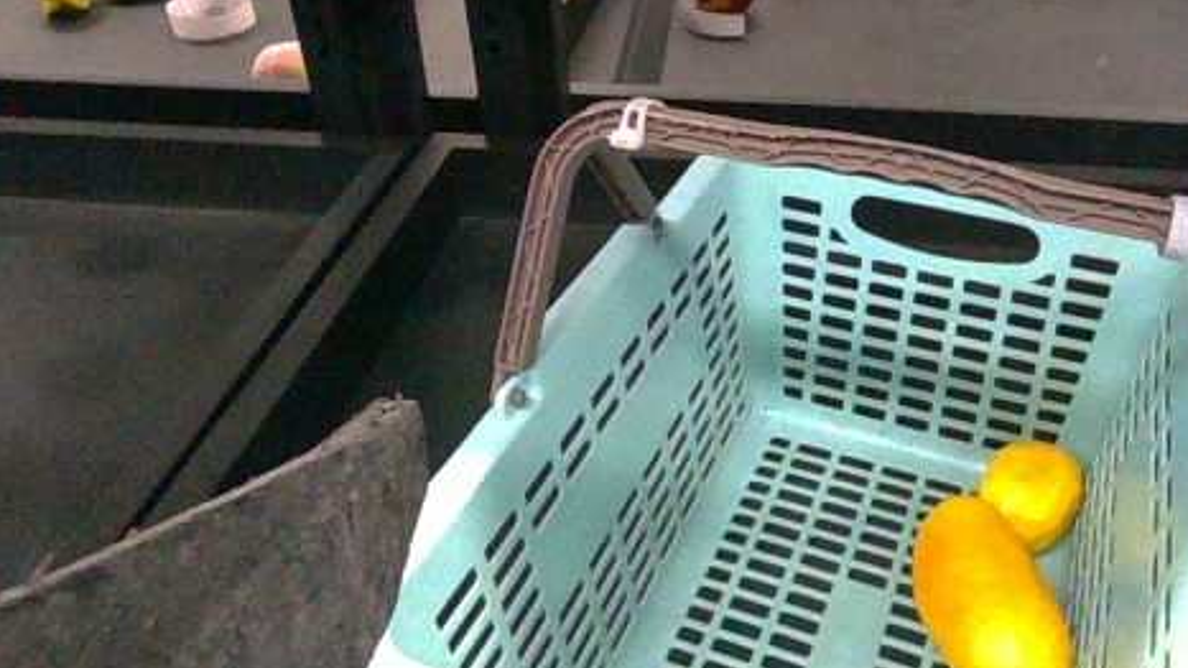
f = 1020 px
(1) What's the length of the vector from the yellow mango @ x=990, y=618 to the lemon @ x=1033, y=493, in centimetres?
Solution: approx. 9.3 centimetres
